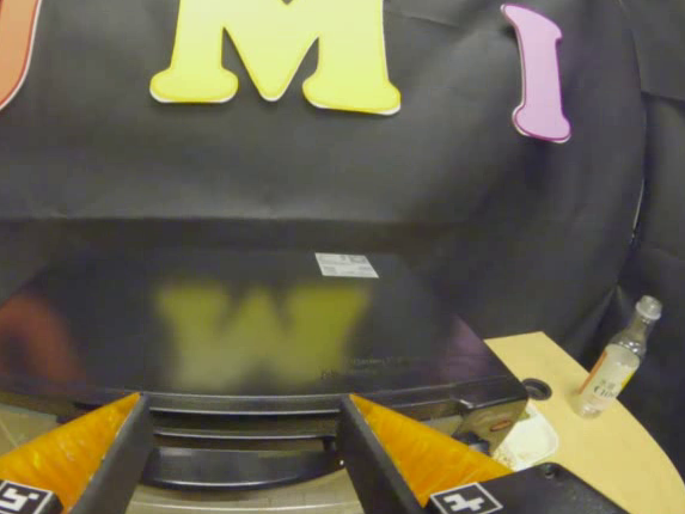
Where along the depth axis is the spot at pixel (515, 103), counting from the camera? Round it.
58 cm.
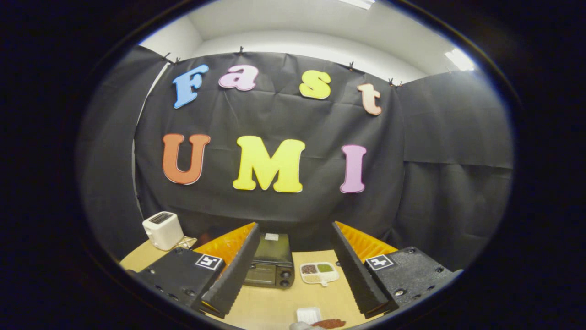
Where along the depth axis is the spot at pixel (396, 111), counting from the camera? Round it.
83 cm.
